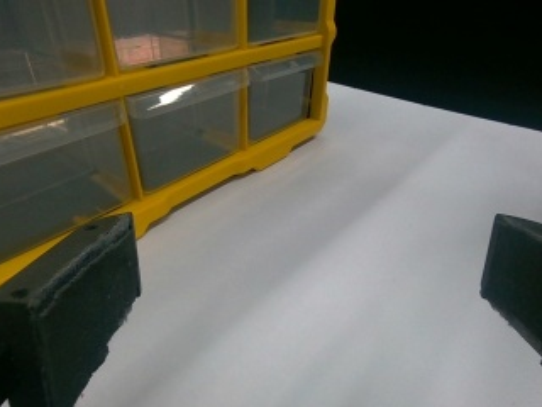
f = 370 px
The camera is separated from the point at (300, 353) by 8 inches.
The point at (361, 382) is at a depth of 8 inches.
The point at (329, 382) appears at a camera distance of 8 inches.
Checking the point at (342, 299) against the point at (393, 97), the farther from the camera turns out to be the point at (393, 97).
